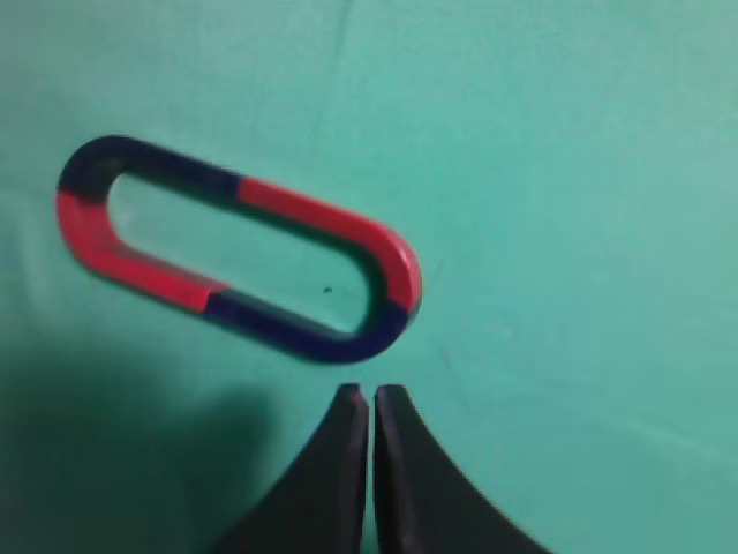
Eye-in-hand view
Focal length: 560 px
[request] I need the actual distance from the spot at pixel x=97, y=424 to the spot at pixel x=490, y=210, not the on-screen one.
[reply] The spot at pixel x=97, y=424 and the spot at pixel x=490, y=210 sit about 0.247 metres from each other.
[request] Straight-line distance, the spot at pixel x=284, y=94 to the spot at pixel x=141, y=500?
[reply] The vector from the spot at pixel x=284, y=94 to the spot at pixel x=141, y=500 has a length of 0.236 metres.
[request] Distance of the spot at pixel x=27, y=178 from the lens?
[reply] The spot at pixel x=27, y=178 appears at a camera distance of 0.329 metres.
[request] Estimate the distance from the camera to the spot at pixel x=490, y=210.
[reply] Relative to the camera, the spot at pixel x=490, y=210 sits at a depth of 0.273 metres.
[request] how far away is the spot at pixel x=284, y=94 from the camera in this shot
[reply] The spot at pixel x=284, y=94 appears at a camera distance of 0.292 metres.
